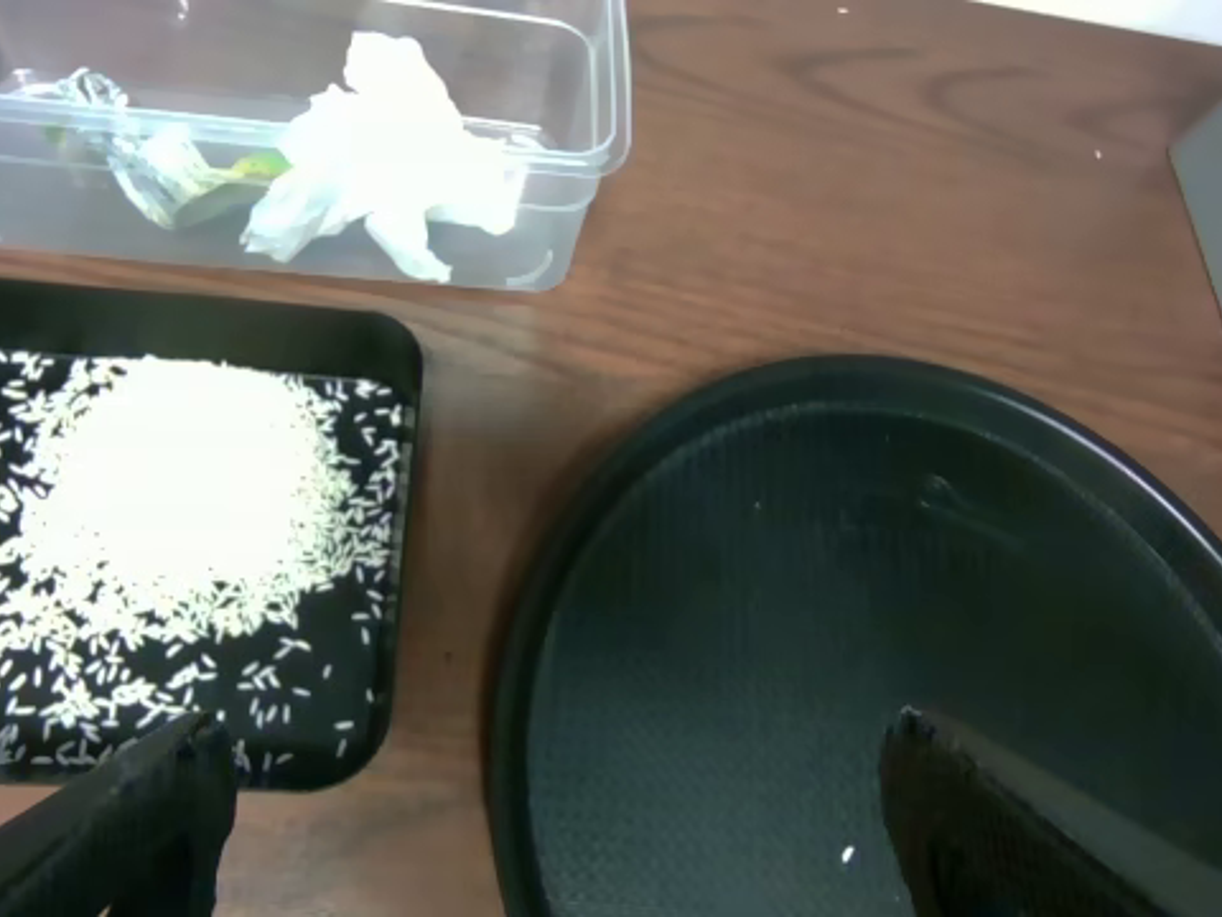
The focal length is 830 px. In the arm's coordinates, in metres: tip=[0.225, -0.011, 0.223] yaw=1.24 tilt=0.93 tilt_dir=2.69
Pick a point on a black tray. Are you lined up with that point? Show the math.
Black tray: pixel (864, 543)
Going straight down, the gripper lands at: (452, 834)
Gap right in the picture ≈ 0.176 m
Gap up in the picture ≈ 0.122 m
Picture right, in the arm's axes = (cos(yaw), sin(yaw)) = (cos(1.24), sin(1.24)) = (0.325, 0.946)
Picture up, in the arm's axes = (-sin(yaw), cos(yaw)) = (-0.946, 0.325)
Move = gap right × picture right + gap up × picture up = 0.176 × (0.325, 0.946) + 0.122 × (-0.946, 0.325) = (-0.058, 0.206) m
New position = tip + move = (0.225, -0.011) + (-0.058, 0.206) = (0.167, 0.195) m
Length of the move = √((-0.058)² + 0.206²) = 0.214 m
Lined up (within 0.02 m)? 0.214 ≥ 0.02, so no
